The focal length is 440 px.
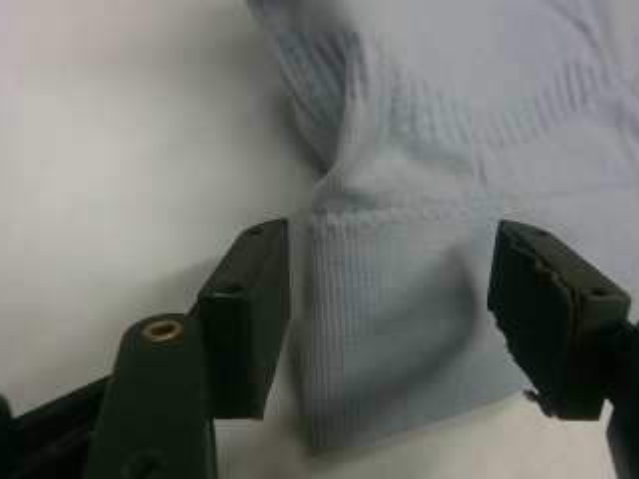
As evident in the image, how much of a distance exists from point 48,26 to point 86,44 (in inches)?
0.57

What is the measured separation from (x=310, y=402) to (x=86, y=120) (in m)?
0.11

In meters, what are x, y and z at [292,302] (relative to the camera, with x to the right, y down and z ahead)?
(-0.006, 0.016, 0.109)

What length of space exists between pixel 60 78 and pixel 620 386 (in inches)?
6.92

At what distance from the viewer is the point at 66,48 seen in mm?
157

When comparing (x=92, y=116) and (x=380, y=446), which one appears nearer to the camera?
(x=380, y=446)

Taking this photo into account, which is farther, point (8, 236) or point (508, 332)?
point (8, 236)

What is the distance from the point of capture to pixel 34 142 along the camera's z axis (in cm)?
13.4

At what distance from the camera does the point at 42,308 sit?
0.11 metres

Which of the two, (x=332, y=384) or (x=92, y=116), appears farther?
(x=92, y=116)

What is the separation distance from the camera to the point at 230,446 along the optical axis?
10.4cm

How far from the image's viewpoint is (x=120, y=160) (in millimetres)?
138

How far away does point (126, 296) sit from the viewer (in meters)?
0.12

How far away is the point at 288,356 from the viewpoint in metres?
0.10

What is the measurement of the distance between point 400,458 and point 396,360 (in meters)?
0.03

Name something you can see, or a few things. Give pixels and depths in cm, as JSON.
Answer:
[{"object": "ribbed hem", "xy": [388, 338], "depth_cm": 9.9}]

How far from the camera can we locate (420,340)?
0.10 meters

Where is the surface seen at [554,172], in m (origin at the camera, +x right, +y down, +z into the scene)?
(0.088, -0.025, 0.156)
